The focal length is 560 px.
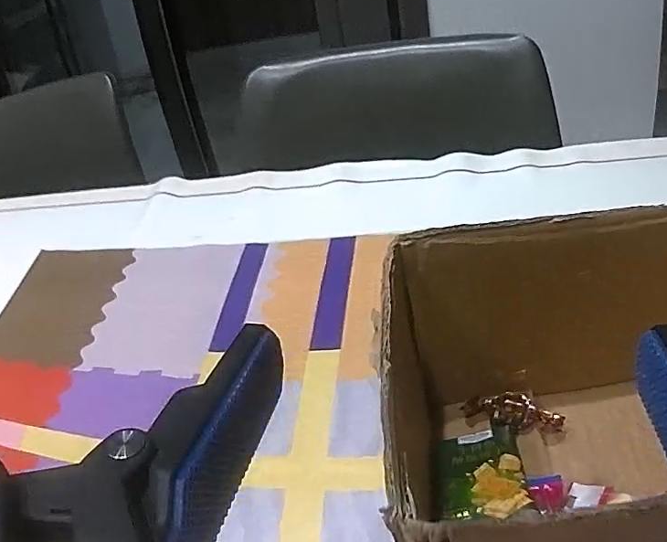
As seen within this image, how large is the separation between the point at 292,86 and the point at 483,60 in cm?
22.6

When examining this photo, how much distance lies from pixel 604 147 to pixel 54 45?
5.364 feet

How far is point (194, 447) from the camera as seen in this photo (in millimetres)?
95

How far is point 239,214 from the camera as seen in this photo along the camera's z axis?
60.6 cm

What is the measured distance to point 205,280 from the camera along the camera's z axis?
1.744 feet

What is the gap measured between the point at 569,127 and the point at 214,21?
257.3cm

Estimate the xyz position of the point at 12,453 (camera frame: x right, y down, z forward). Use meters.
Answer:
(-0.278, 0.161, 0.405)

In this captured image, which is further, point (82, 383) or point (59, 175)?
point (59, 175)

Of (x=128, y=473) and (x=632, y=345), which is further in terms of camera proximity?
(x=632, y=345)

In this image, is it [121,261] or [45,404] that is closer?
[45,404]

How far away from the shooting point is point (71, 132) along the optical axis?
0.784 m

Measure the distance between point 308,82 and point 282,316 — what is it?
0.303m

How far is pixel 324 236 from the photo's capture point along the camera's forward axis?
546 mm

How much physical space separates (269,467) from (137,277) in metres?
0.275

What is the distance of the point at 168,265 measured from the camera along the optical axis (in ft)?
1.832

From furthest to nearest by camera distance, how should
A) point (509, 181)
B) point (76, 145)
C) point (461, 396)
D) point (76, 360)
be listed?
point (76, 145) > point (509, 181) > point (76, 360) > point (461, 396)

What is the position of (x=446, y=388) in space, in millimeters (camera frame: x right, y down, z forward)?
(68, 75, 345)

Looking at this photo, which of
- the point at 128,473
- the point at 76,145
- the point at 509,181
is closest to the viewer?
the point at 128,473

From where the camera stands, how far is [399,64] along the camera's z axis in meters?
0.614

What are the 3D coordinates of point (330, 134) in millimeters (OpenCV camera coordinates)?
(-6, -158, 647)

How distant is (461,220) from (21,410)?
1.481 feet

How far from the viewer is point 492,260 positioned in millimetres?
272

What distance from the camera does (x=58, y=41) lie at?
1.506 m
